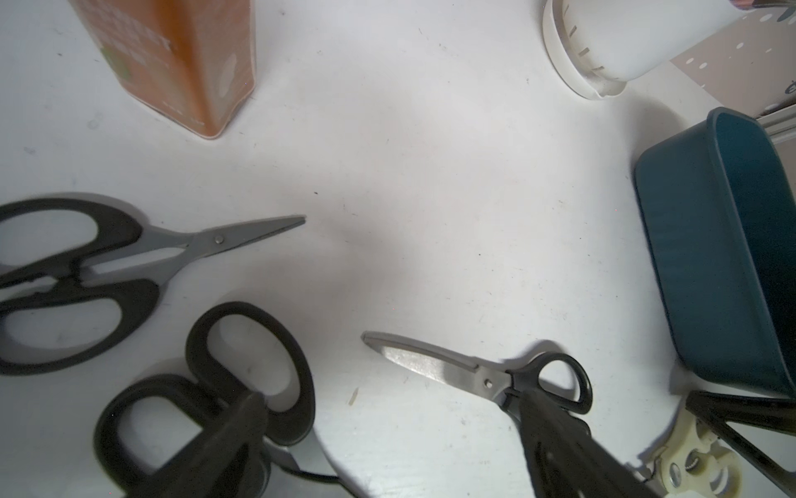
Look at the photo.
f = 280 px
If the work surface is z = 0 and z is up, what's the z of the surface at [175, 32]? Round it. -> 0.06 metres.
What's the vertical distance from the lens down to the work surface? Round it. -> 0.15 metres.
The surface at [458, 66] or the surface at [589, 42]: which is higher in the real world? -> The surface at [589, 42].
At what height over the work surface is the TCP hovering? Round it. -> 0.06 metres.
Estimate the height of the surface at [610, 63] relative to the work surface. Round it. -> 0.04 metres.
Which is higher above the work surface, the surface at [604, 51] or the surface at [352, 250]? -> The surface at [604, 51].
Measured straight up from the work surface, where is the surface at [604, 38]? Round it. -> 0.04 metres.
